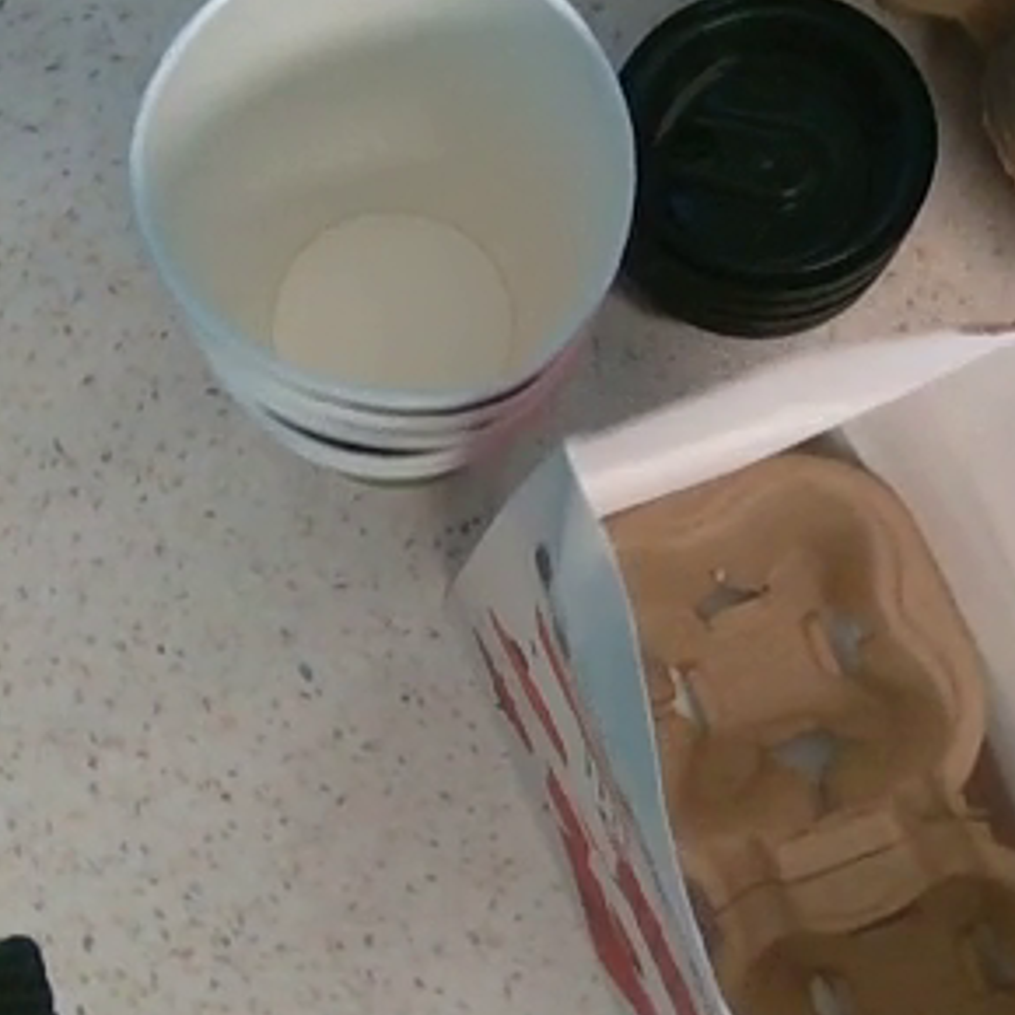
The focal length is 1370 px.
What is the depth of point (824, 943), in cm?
36.6
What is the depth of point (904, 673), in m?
0.356
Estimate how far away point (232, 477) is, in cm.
39.8
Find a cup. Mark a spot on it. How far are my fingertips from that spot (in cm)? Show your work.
Where the fingertips would meet: pixel (567, 1013), depth ≈ 9.3 cm
Cup: pixel (383, 148), depth ≈ 29.6 cm
Ahead = object depth − fingertip depth = 29.6 − 9.3 = 20.3 cm
Right of the fingertips ≈ -3.7 cm
Down from the fingertips ≈ -11.3 cm
Straight-line distance = √(ahead² + right² + down²) = √(20.3² + (-3.7)² + (-11.3)²) = 23.5 cm
